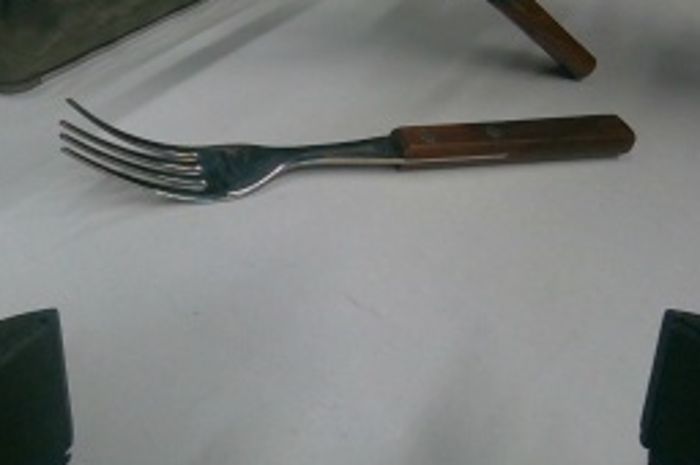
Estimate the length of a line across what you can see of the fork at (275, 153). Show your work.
Real span: about 16.0 cm
Edges: (63, 147), (530, 161)
Span in pixels = sqrt((530 - 63)^2 + (161 - 147)^2) = 467 px
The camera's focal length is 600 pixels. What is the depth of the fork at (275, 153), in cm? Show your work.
Depth = focal length * real span / span in pixels = 600 * 16.0 / 467 = 20.6 cm
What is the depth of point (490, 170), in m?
0.211
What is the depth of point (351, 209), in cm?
18.6
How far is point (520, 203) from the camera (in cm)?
20.2
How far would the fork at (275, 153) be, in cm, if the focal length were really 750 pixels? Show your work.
Depth = focal length * real span / span in pixels = 750 * 16.0 / 467 = 25.7 cm
